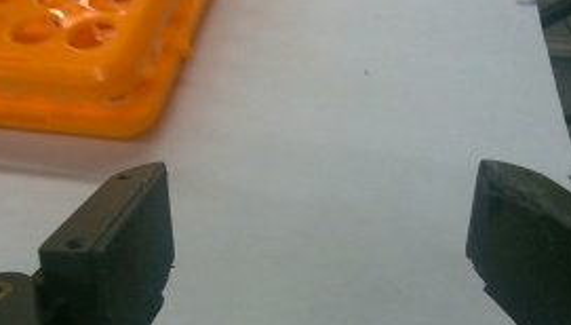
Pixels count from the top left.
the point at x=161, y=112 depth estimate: 0.214m
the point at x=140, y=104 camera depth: 0.186m
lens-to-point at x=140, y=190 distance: 0.087m
